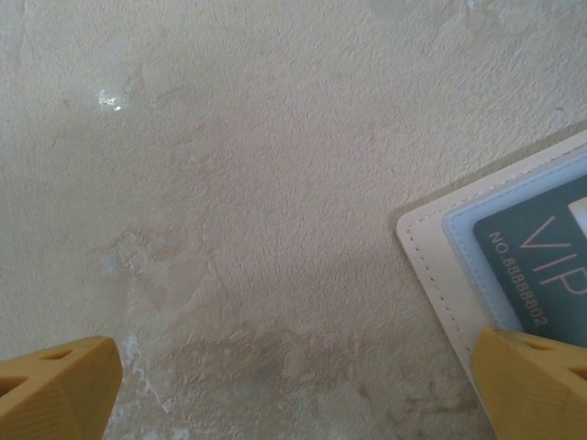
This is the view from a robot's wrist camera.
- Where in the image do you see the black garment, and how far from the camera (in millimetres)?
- black garment not visible
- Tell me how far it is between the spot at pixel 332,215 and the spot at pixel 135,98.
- 79 mm
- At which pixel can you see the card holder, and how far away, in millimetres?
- 426,243, 100 mm
